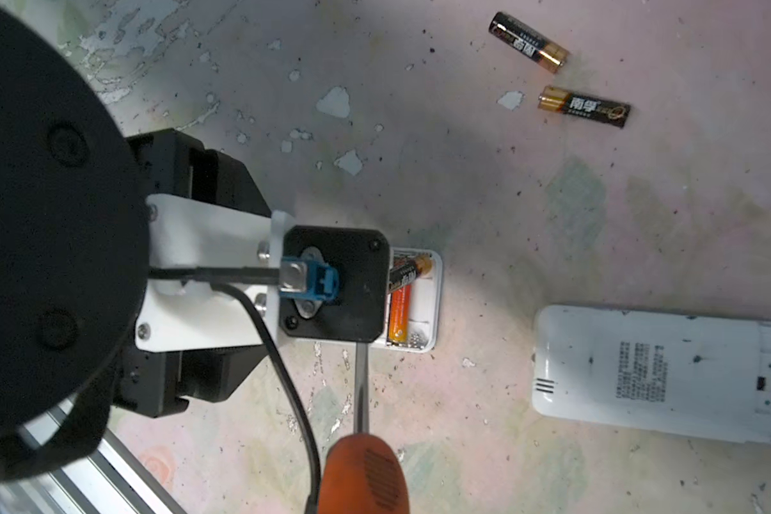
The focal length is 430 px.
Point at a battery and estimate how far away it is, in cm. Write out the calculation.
Position in the image: (507, 27)
Edges: (492, 19), (563, 63)
Span in pixels = sqrt((563 - 492)**2 + (63 - 19)**2) = 84 px
Actual span ~ 4.4 cm
Distance = focal length * actual span / span in pixels = 430 * 4.4 / 84 = 22.5 cm
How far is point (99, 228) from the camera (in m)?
0.070
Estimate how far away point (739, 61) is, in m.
0.217
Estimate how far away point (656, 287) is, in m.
0.223
